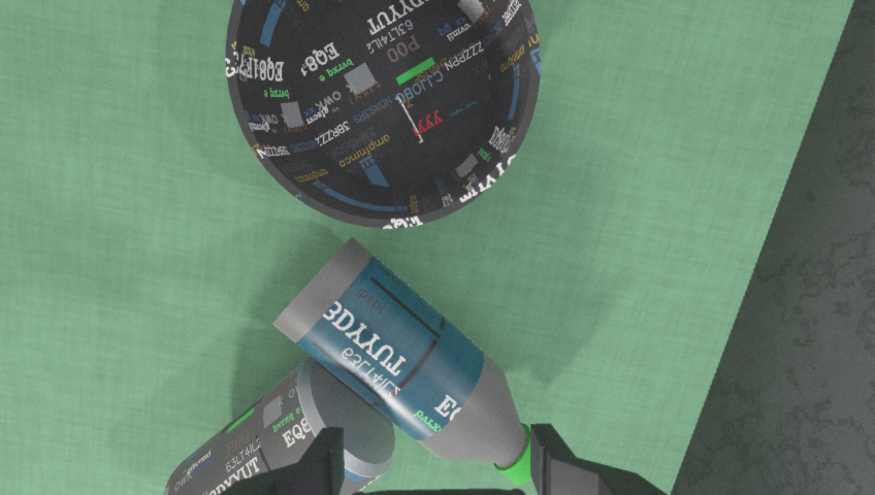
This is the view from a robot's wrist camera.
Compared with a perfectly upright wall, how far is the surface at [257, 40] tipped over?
6 degrees
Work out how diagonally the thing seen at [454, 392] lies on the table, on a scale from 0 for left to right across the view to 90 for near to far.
43 degrees
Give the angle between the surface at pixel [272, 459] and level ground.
26 degrees
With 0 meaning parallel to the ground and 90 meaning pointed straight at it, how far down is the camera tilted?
77 degrees
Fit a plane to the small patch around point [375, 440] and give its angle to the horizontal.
90 degrees
